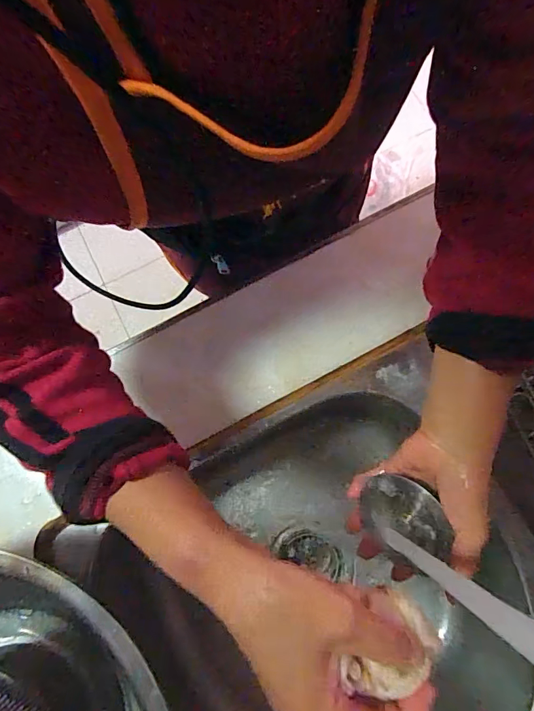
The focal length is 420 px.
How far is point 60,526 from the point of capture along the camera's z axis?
0.402m

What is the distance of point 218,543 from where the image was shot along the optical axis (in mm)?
211

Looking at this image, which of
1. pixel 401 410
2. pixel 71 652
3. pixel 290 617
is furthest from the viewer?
pixel 401 410

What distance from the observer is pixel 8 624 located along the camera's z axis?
1.266 feet

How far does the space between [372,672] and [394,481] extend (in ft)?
0.488

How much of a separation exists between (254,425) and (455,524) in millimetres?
195

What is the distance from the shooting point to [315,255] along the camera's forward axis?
44.3 centimetres

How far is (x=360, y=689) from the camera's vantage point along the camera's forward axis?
205 mm

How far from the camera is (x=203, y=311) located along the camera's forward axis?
427mm

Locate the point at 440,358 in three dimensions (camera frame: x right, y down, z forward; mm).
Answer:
(127, 2, 305)

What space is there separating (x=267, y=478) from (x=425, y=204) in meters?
0.381

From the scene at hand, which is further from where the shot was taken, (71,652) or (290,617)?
(71,652)

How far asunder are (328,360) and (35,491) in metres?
0.314

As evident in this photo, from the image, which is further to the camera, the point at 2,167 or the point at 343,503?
the point at 343,503

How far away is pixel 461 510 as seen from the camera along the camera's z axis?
0.295 metres

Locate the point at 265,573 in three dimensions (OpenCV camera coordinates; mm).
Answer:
(-1, 108, 205)

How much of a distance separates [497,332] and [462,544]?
15.2 centimetres

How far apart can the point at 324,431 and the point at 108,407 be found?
35.9cm

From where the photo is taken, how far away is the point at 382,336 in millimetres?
423

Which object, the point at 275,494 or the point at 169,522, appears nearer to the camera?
the point at 169,522

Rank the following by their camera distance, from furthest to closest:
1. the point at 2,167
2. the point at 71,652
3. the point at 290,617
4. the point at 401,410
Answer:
1. the point at 401,410
2. the point at 71,652
3. the point at 290,617
4. the point at 2,167

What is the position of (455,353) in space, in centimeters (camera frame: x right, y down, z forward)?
(13.3, -0.2, 29.3)

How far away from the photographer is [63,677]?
37.4cm
